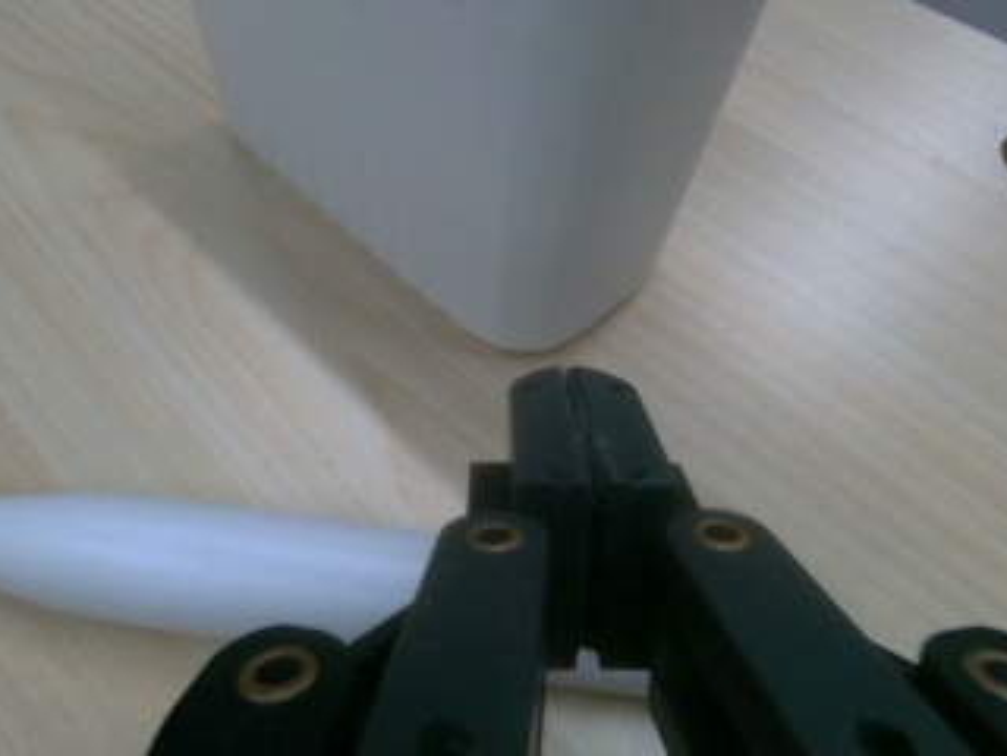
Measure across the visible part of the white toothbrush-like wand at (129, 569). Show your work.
Physical size: about 2.3 cm
Opposite edges: (123, 622), (138, 497)
Apparent size = sqrt((138 - 123)^2 + (622 - 497)^2) = 126 px
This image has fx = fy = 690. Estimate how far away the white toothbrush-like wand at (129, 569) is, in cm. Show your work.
Distance = focal length * physical size / apparent size = 690 * 2.3 / 126 = 12.6 cm
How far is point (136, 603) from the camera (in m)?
0.127
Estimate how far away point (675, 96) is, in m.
0.132
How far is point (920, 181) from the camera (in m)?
0.249
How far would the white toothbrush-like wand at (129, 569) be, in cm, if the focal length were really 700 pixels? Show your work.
Distance = focal length * physical size / apparent size = 700 * 2.3 / 126 = 12.8 cm
